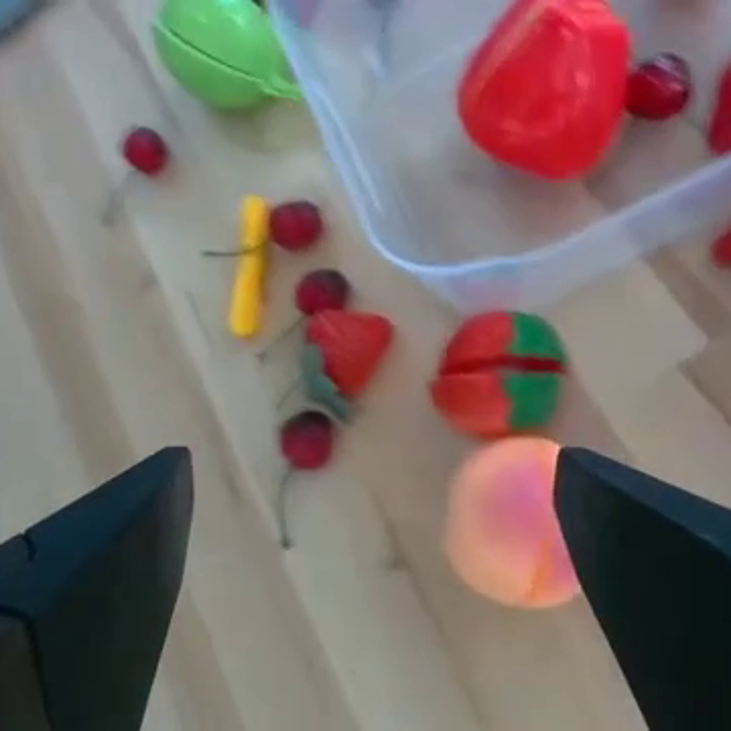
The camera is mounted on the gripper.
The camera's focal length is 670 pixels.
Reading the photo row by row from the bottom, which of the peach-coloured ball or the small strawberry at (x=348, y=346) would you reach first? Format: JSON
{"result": "the peach-coloured ball"}
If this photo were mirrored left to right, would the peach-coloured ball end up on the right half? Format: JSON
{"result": "no"}
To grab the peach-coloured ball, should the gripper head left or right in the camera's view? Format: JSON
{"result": "right"}
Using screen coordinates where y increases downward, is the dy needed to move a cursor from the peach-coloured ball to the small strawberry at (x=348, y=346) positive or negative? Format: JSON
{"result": "negative"}
